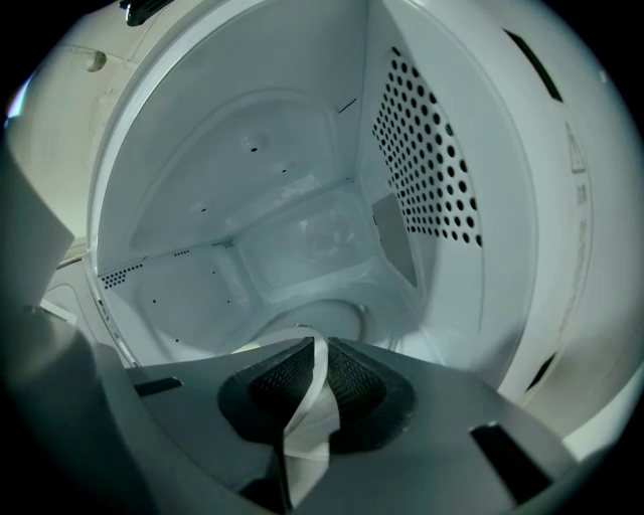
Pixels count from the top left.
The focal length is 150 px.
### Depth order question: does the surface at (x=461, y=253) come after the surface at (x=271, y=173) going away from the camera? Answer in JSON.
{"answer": false}

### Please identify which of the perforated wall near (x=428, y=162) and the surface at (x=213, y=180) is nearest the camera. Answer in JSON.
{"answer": "perforated wall near (x=428, y=162)"}

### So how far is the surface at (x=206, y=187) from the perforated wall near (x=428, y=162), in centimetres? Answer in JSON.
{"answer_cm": 18.3}

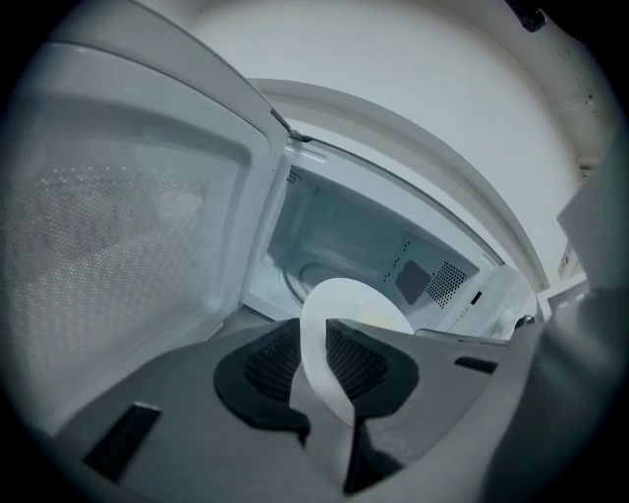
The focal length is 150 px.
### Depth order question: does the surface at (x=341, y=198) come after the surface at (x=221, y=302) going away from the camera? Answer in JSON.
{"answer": true}

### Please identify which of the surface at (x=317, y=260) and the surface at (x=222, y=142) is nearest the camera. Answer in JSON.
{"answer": "surface at (x=222, y=142)"}

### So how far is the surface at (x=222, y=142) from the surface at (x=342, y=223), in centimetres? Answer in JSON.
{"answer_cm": 37.1}

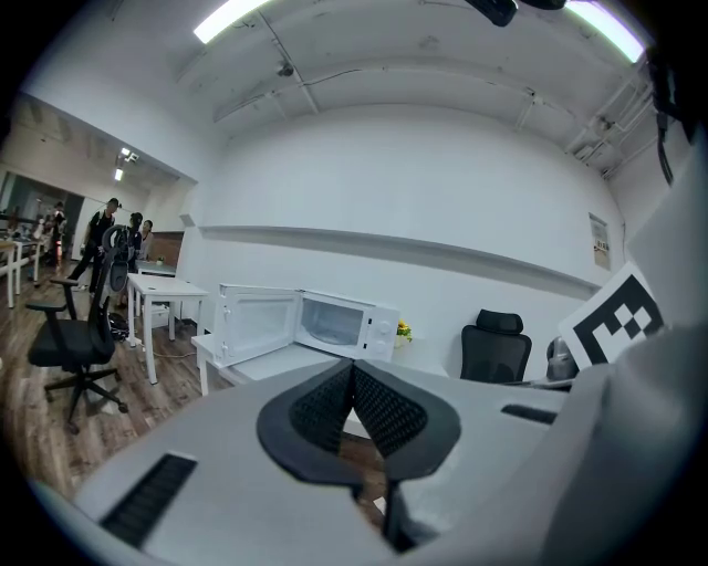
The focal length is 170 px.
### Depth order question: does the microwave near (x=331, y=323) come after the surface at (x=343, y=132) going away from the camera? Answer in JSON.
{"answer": false}

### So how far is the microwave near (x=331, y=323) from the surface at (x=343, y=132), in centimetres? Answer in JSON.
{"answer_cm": 185.8}

